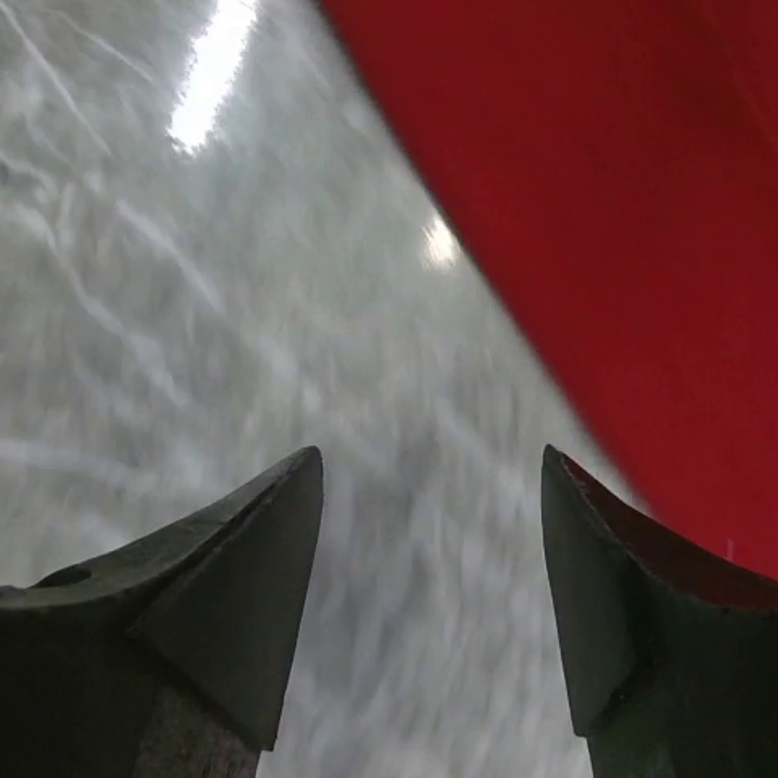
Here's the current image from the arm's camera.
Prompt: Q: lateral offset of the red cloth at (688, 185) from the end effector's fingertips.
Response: 0.086 m to the right

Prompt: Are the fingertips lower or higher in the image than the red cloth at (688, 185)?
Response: lower

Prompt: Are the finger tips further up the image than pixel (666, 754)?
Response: yes

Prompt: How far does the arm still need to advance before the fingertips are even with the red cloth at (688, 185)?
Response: 0.113 m

